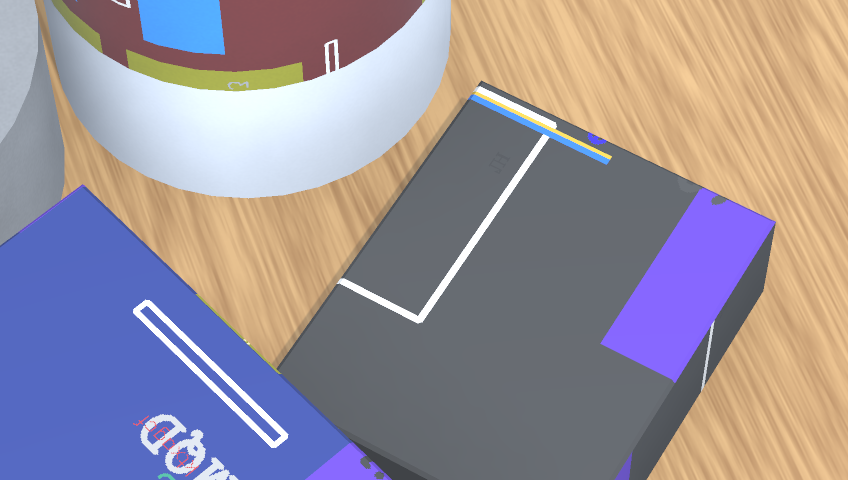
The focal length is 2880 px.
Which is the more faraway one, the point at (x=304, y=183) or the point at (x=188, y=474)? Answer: The point at (x=304, y=183)
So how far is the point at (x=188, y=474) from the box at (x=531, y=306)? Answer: 8.7 cm
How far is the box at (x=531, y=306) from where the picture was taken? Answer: 56.8 cm
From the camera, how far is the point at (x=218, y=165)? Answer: 60.6 cm
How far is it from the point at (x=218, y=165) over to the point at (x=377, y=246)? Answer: 4.9 cm
